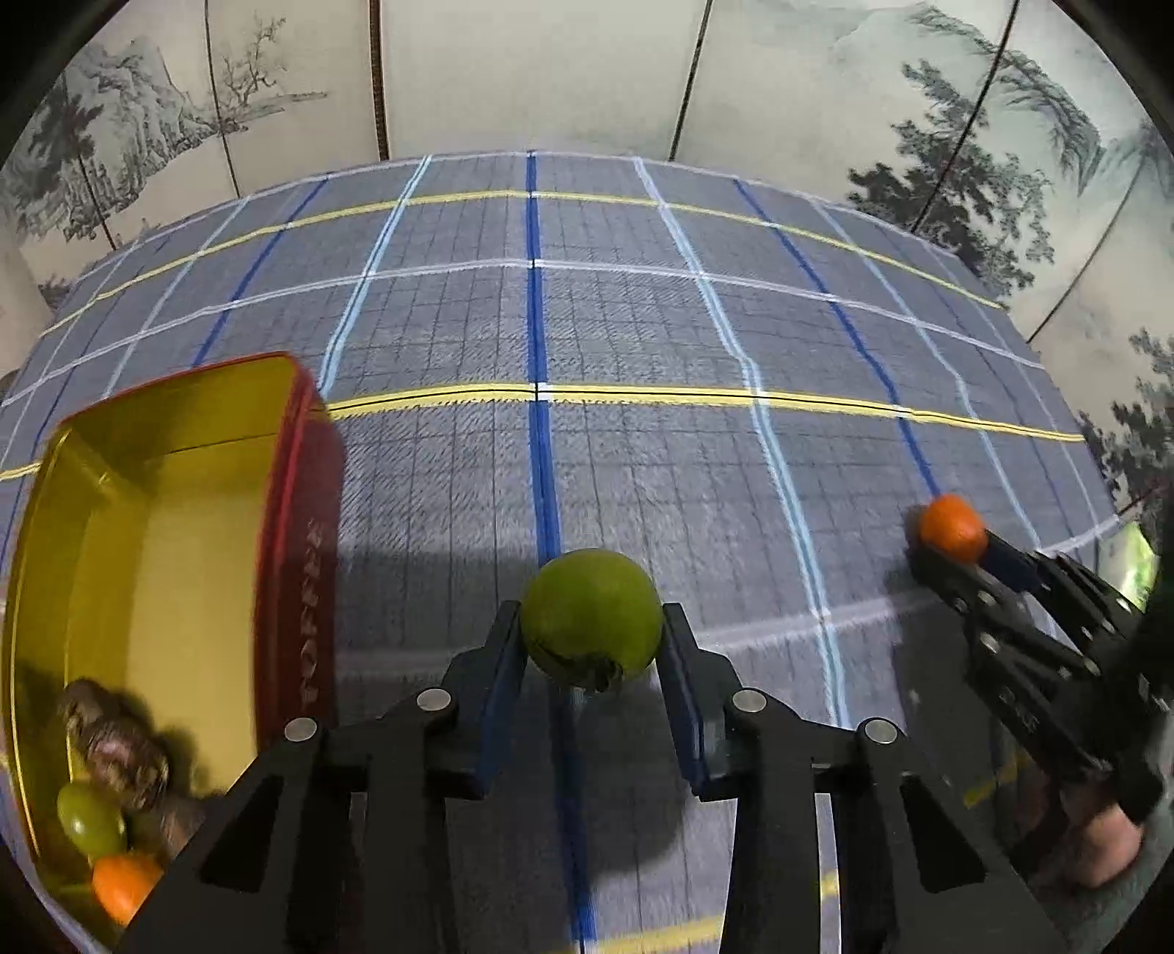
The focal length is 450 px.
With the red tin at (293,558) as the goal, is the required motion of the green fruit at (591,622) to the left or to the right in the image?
Left.
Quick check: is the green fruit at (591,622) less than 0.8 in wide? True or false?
False.
